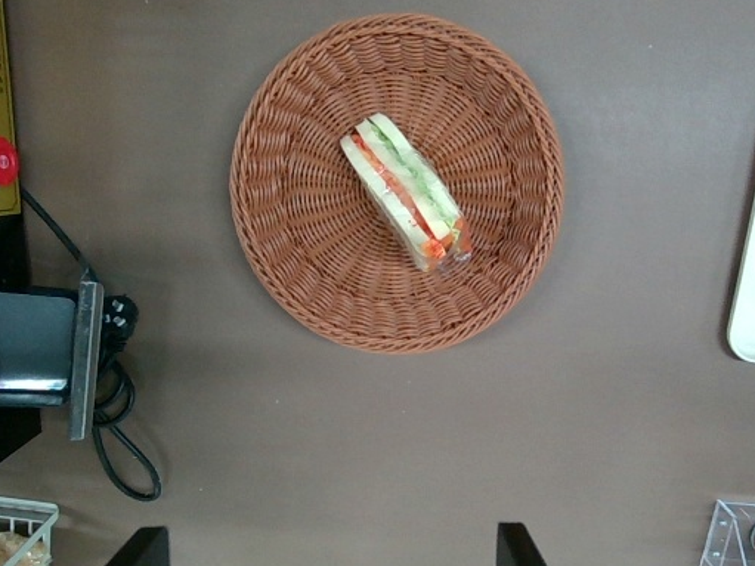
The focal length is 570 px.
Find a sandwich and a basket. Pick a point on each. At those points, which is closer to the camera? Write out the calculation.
Sandwich: pixel (405, 186), depth ≈ 46.2 cm
Basket: pixel (324, 253), depth ≈ 55.7 cm
Compare the depths: 46.2 < 55.7
Closer to the camera: sandwich
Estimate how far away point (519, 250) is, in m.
0.53
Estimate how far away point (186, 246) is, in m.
0.57
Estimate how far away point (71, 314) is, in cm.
52.6
